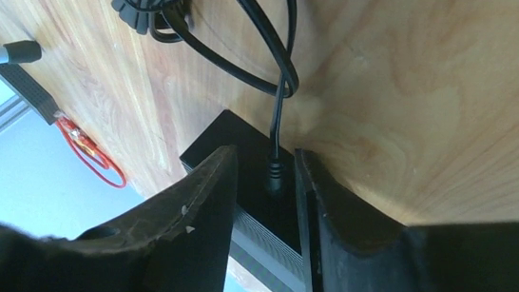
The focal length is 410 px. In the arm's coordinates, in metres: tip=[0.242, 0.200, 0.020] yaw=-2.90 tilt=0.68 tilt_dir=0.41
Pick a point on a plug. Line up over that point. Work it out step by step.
Plug: pixel (274, 180)
Where the gripper would land: (268, 155)
Error right in the picture ≈ 0.008 m
Error up in the picture ≈ -0.003 m
Picture right, in the arm's axes = (cos(yaw), sin(yaw)) = (cos(-2.90), sin(-2.90)) = (-0.971, -0.239)
Picture up, in the arm's axes = (-sin(yaw), cos(yaw)) = (0.239, -0.971)
Move = error right × picture right + error up × picture up = 0.008 × (-0.971, -0.239) + (-0.003) × (0.239, -0.971) = (-0.008, 0.001) m
Target = tip + move = (0.242, 0.200) + (-0.008, 0.001) = (0.234, 0.201) m
Length of the move = √((-0.008)² + 0.001²) = 0.008 m
Already lined up (within 0.02 m)? 0.008 < 0.02, so yes
